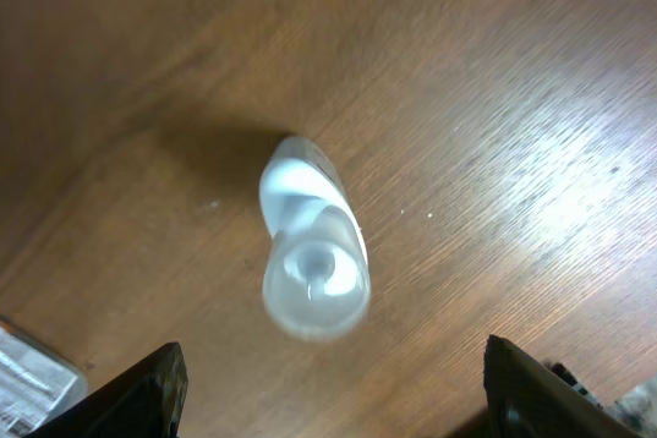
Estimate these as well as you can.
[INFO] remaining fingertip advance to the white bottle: 2 inches
